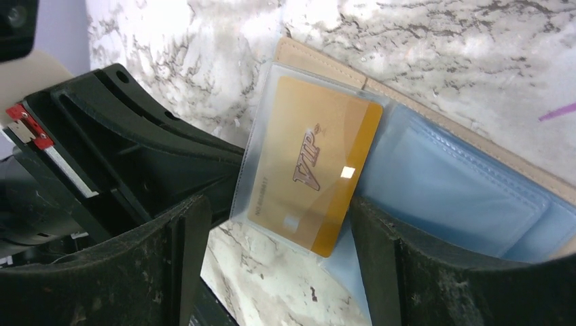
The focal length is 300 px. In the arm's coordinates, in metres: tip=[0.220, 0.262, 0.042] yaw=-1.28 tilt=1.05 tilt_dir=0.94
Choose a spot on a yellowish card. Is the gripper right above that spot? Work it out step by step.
Yellowish card: at (322, 122)
Going straight down, the gripper lands at: (296, 198)
Error right in the image ~ 0.016 m
Error up in the image ~ 0.039 m
Image right, in the arm's axes = (cos(yaw), sin(yaw)) = (cos(-1.28), sin(-1.28)) = (0.287, -0.958)
Image up, in the arm's axes = (-sin(yaw), cos(yaw)) = (0.958, 0.287)
Move = error right * image right + error up * image up = 0.016 * (0.287, -0.958) + 0.039 * (0.958, 0.287) = (0.042, -0.004) m
Goal = tip + move = (0.220, 0.262) + (0.042, -0.004) = (0.262, 0.258) m
Distance to move = sqrt(0.042**2 + (-0.004)**2) = 0.042 m
Lined up (within 0.02 m)? 0.042 >= 0.02, so no
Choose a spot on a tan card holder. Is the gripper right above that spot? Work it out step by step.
Tan card holder: at (297, 56)
Going straight down, the gripper lands at: (296, 198)
Error right in the image ~ -0.015 m
Error up in the image ~ 0.079 m
Image right, in the arm's axes = (cos(yaw), sin(yaw)) = (cos(-1.28), sin(-1.28)) = (0.287, -0.958)
Image up, in the arm's axes = (-sin(yaw), cos(yaw)) = (0.958, 0.287)
Move = error right * image right + error up * image up = -0.015 * (0.287, -0.958) + 0.079 * (0.958, 0.287) = (0.071, 0.037) m
Goal = tip + move = (0.220, 0.262) + (0.071, 0.037) = (0.291, 0.299) m
Distance to move = sqrt(0.071**2 + 0.037**2) = 0.080 m
Lined up (within 0.02 m)? 0.080 >= 0.02, so no
